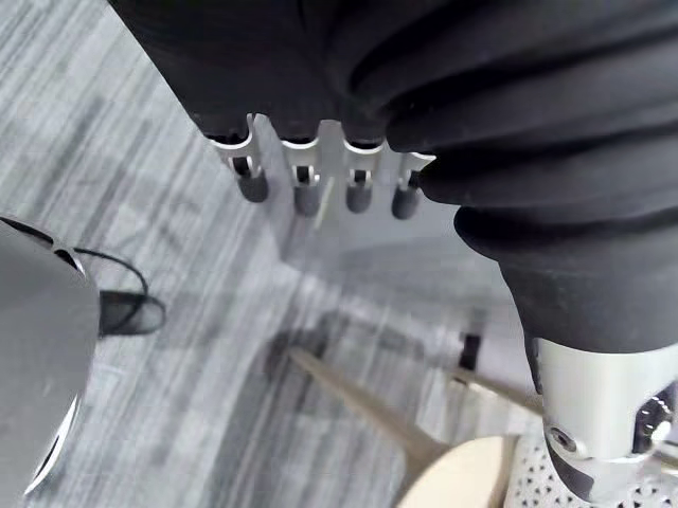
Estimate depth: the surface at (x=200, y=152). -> I'd say 0.559 m.
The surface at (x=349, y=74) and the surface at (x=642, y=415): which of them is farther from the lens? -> The surface at (x=642, y=415) is the more distant one.
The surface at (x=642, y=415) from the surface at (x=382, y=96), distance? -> roughly 0.113 m
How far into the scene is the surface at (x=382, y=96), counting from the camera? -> It's about 0.065 m away.
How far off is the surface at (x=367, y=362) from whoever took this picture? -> About 0.708 m.
